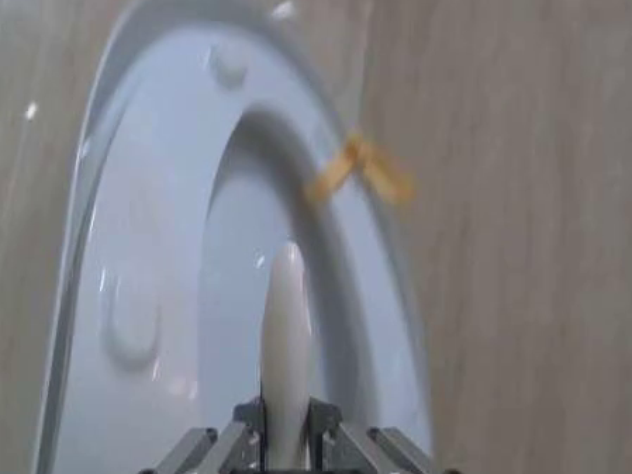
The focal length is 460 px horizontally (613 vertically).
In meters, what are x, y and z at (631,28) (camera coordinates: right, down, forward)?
(0.468, -0.232, 0.746)

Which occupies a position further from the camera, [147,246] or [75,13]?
[75,13]

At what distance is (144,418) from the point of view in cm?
25.3

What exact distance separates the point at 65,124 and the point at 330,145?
1.140 ft

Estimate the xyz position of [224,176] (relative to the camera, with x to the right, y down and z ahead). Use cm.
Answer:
(-8.7, -4.2, 42.1)

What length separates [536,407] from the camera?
27.45 inches

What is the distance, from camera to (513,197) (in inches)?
31.30

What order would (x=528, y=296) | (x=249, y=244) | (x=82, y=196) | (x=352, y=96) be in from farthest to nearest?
(x=352, y=96), (x=528, y=296), (x=249, y=244), (x=82, y=196)

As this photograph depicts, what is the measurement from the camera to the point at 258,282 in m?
0.433

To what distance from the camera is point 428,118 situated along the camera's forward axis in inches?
36.79

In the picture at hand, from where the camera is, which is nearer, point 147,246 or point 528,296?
point 147,246

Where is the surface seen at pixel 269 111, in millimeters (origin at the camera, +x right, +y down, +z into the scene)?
(-47, -91, 446)

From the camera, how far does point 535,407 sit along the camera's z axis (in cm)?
69.8

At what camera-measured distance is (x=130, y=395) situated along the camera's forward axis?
9.86 inches

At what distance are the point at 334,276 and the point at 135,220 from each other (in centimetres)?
22.9

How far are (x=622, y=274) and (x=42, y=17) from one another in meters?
0.814

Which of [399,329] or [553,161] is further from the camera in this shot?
[553,161]

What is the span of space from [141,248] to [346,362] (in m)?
0.239

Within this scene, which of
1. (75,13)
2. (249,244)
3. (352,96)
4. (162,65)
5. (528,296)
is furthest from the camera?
(352,96)

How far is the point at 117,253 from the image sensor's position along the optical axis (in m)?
0.270

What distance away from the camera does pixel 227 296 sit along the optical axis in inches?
15.74

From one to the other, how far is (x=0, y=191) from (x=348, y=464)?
0.526 m

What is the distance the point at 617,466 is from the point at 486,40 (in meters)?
0.574
